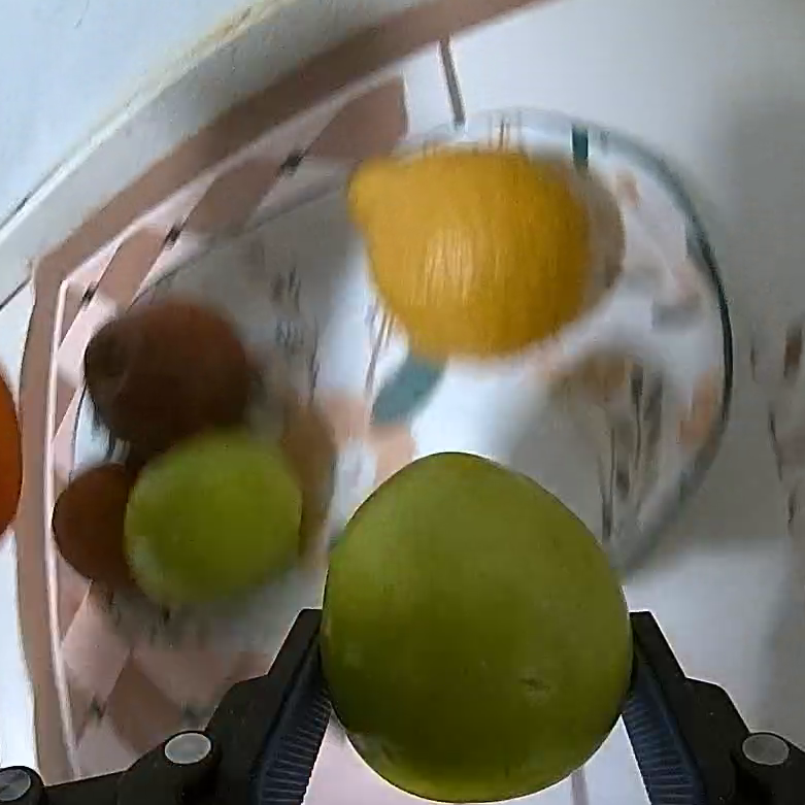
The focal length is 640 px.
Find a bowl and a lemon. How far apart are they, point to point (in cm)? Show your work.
Bowl: pixel (696, 296), depth ~ 15.5 cm
Lemon: pixel (474, 244), depth ~ 14.4 cm
Offset across the image ~ 5.8 cm
Depth offset = 15.5 - 14.4 = 1.1 cm
Distance = sqrt(offset across the image**2 + depth offset**2) = sqrt(5.8**2 + 1.1**2) = 5.9 cm
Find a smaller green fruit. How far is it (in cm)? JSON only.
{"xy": [216, 514], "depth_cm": 17.9}
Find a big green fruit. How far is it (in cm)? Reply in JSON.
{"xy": [476, 633], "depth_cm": 8.6}
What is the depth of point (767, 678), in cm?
15.6
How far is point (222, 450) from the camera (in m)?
0.186
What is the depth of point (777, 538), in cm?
16.1
